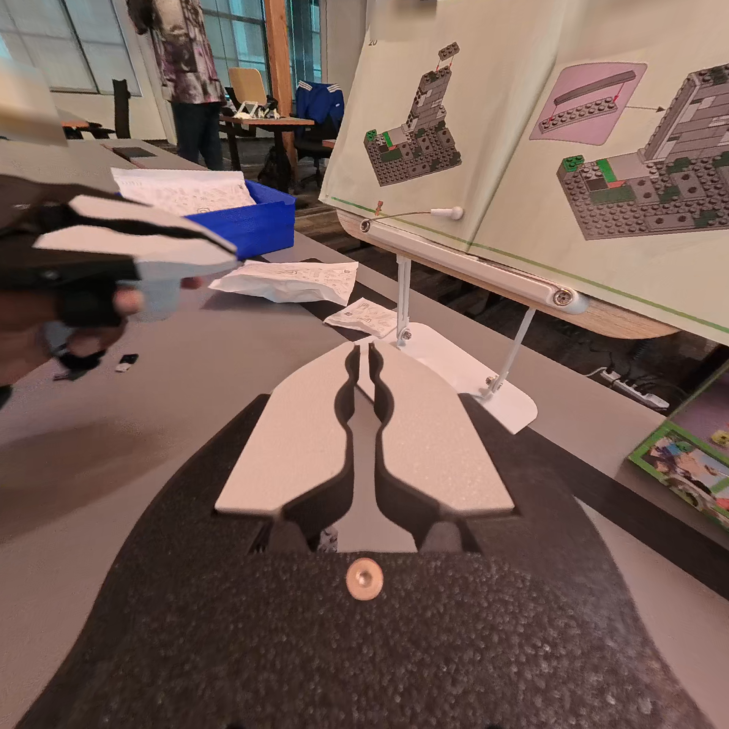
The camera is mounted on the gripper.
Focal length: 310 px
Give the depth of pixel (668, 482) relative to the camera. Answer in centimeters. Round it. It's 29 centimeters away.
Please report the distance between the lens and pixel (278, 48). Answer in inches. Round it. The camera is 137 inches from pixel (278, 48).
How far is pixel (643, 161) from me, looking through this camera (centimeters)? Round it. Depth: 19 centimeters.
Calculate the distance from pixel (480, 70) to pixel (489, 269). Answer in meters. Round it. I'd say 0.16 meters.
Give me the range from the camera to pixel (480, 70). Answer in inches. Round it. I'd estimate 9 inches.
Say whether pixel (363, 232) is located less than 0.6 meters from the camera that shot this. Yep.
